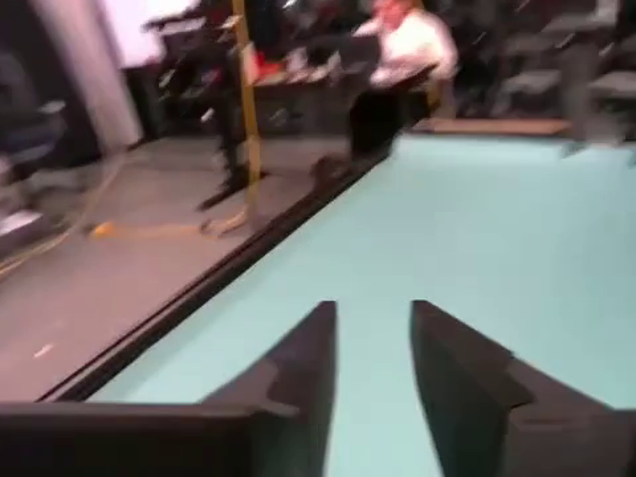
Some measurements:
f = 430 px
1. Who is nearer to the camera, the spot at [36, 28] or the spot at [517, 351]?
The spot at [517, 351] is in front.
2. Who is nearer to the camera, the spot at [269, 172] or the spot at [204, 85]?
The spot at [204, 85] is in front.
3. Who is nearer to the camera, the spot at [105, 153] or the person @ [408, 39]?
The person @ [408, 39] is in front.
4. Who is nearer to the camera, the spot at [355, 387] or the spot at [478, 367]?
The spot at [478, 367] is in front.
5. What's the spatial distance between the person @ [408, 39] and the spot at [517, 351]? A rough figure will do.
Looks like 2.3 m.
